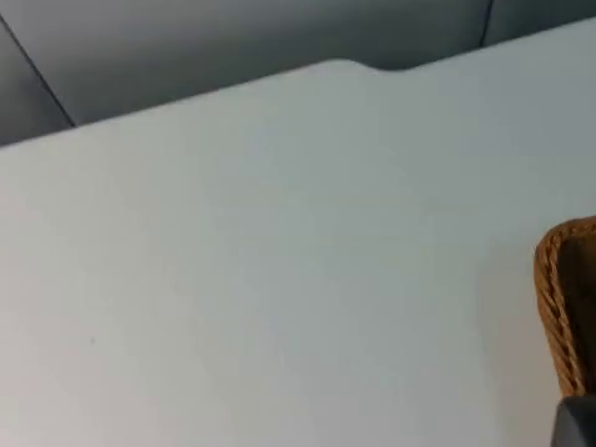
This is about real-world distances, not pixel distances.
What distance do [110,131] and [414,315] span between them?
0.297 meters

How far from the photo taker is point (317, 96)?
25.40 inches

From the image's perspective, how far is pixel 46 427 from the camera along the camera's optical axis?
55.2cm

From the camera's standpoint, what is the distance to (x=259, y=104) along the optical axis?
64.9 cm

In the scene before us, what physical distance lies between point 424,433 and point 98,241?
289mm

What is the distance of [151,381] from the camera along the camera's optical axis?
55.8 cm

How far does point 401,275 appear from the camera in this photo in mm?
574

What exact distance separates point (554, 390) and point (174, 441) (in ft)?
0.871

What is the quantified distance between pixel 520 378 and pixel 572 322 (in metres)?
0.056

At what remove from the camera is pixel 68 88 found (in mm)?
688

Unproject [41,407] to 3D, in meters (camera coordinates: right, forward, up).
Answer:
(-0.183, 0.559, -0.132)

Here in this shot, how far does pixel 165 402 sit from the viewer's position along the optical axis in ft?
1.805

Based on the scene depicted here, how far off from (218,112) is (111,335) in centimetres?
20.4

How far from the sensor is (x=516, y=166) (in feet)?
1.966

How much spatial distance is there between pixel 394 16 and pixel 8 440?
1.544 feet

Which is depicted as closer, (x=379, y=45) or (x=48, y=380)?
(x=48, y=380)

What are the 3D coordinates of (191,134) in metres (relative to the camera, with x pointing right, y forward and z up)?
(-0.088, 0.644, 0.075)

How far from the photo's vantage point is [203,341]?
566 millimetres

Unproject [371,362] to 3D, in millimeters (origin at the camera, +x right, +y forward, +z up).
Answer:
(53, 547, -100)

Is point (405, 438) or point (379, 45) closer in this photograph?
point (405, 438)

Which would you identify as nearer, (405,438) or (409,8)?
(405,438)
